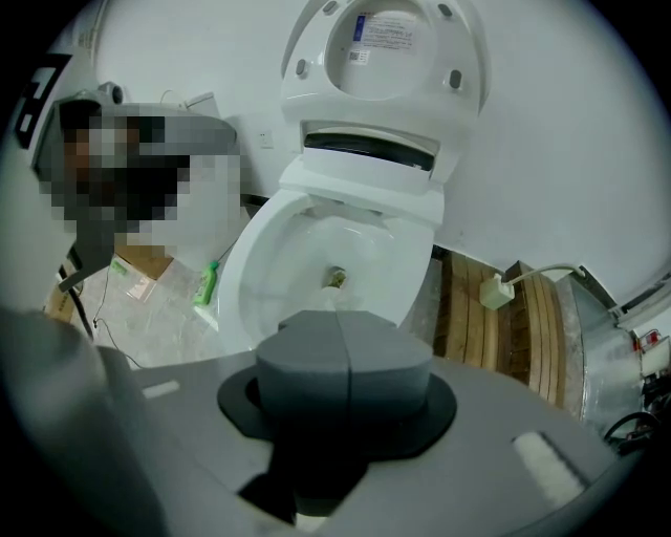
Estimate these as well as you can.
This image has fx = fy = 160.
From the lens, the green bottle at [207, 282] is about 65.8 centimetres away.
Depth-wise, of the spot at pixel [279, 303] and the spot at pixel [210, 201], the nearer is the spot at pixel [279, 303].
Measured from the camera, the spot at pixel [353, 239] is 47.8 centimetres away.
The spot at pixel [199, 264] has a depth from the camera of 67.7 centimetres.
